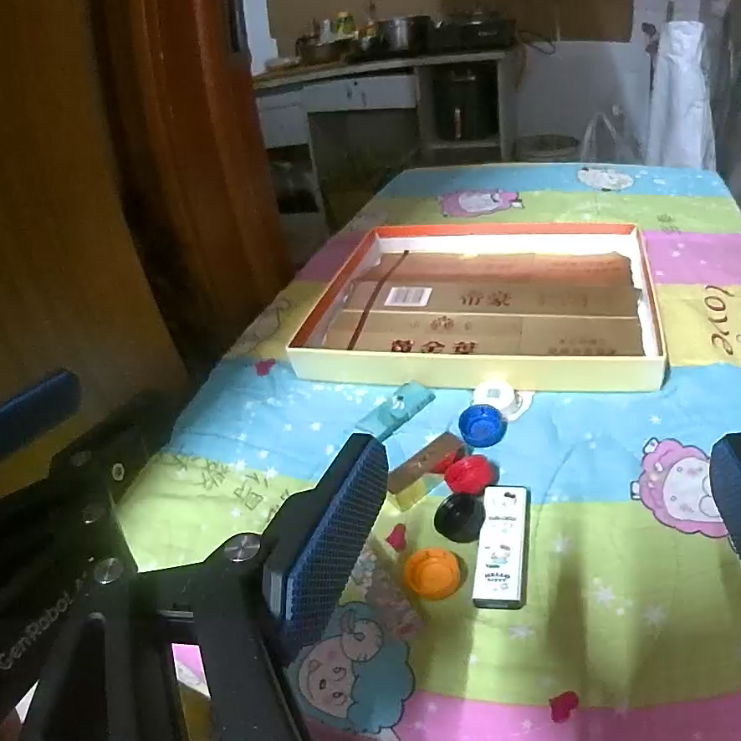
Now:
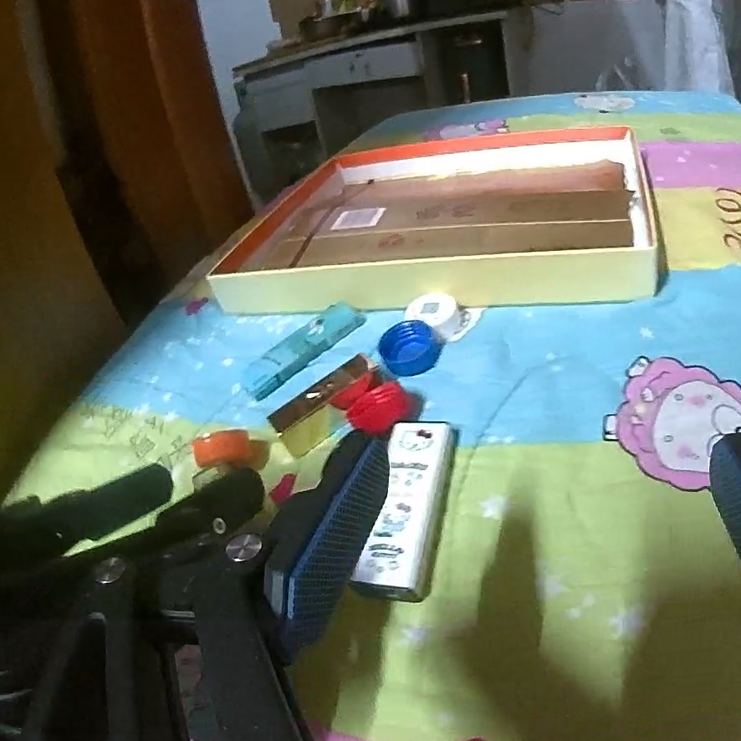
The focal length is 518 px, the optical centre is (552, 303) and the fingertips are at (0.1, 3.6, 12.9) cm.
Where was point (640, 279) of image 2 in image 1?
[651, 379]
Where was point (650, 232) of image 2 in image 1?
[657, 337]
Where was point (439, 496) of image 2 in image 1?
[524, 538]
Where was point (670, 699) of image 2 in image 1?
[685, 662]
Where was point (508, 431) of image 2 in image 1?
[564, 491]
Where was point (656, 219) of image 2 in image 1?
[660, 321]
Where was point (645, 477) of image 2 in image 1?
[659, 524]
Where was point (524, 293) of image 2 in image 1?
[562, 383]
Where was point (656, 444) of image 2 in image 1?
[666, 502]
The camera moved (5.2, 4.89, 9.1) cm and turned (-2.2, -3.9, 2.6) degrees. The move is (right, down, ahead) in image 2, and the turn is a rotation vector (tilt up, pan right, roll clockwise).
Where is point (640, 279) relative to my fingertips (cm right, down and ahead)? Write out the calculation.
Match in image 1: (651, 379)
Lens distortion: small
Corrected for the turn = (651, 379) rotated by (2.2, 3.9, -2.6) degrees = (690, 354)
Shift in y = 354 - 279 = 75 px
Pixels from centre = 354 - 303 = 51 px
Depth = (focal length * move down - pixels from centre * move ahead) / shift = (518 * 4.89 - 51 * 9.1) / 75 = (2533.02 - 464.1) / 75 = 2068.92 / 75 = 27.6 cm
Right of the camera = (x - centre x) * depth / focal length = (640 - 552) * 27.6 / 518 = 4.7 cm
Down from the camera = (y - centre y) * depth / focal length = (279 - 303) * 27.6 / 518 = -1.3 cm
Offset = (right, down, depth) - fingertips = (4.7, -1.3, 27.6) - (0.1, 3.6, 12.9) = (4.6, -4.9, 14.7) cm
Between the fingers? no
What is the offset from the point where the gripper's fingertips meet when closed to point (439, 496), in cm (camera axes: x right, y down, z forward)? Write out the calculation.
Match in image 1: (524, 538)
Lens distortion: large, but it mostly cancels out here
Corrected for the turn = (524, 538) rotated by (2.2, 3.9, -2.6) degrees = (570, 514)
Shift in x = 570 - 439 = 131 px
Pixels from centre = 570 - 552 = 18 px
Depth = (focal length * move right - pixels from centre * move ahead) / shift = (518 * 5.2 - 18 * 9.1) / 131 = (2693.6 - 163.8) / 131 = 2529.8 / 131 = 19.3 cm
Right of the camera: about -4.5 cm
Down from the camera: about 7.7 cm
Offset = (right, down, depth) - fingertips = (-4.5, 7.7, 19.3) - (0.1, 3.6, 12.9) = (-4.6, 4.1, 6.4) cm
Between the fingers? no
